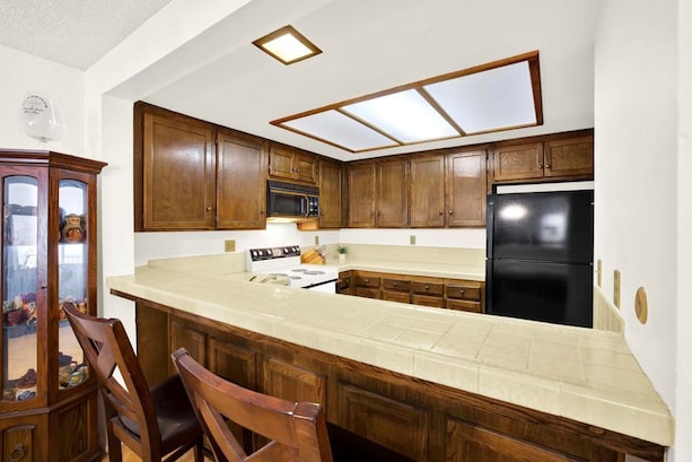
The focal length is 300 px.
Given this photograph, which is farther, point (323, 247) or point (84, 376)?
point (323, 247)

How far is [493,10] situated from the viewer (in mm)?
1177

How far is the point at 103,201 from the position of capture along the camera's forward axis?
5.88 ft

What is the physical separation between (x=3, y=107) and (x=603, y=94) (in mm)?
2739

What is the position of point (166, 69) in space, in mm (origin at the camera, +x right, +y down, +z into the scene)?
(-865, -778, 1476)

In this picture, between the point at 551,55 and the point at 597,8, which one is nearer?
the point at 597,8

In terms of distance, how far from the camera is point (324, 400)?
1.08 metres

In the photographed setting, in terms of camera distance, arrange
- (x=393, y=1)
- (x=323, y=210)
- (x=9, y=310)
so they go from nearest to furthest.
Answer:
(x=393, y=1) → (x=9, y=310) → (x=323, y=210)

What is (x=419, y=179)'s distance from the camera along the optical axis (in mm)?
3452

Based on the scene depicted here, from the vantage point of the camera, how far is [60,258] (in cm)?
157

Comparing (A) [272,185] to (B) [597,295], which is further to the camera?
(A) [272,185]

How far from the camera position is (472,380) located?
25.9 inches

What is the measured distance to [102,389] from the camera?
3.82ft

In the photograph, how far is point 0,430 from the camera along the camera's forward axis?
1436mm

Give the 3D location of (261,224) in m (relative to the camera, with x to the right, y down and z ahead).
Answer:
(-0.80, -0.06, 2.88)

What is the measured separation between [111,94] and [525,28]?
2148 millimetres

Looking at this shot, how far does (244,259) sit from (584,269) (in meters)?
2.83

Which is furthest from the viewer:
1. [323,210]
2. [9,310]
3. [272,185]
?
[323,210]

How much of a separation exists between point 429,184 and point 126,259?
9.28 feet

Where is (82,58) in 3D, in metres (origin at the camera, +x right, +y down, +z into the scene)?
(-1.47, -0.96, 1.71)

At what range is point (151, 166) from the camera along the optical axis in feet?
6.96

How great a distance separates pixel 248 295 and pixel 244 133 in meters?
1.89

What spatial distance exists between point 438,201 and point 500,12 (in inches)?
88.8
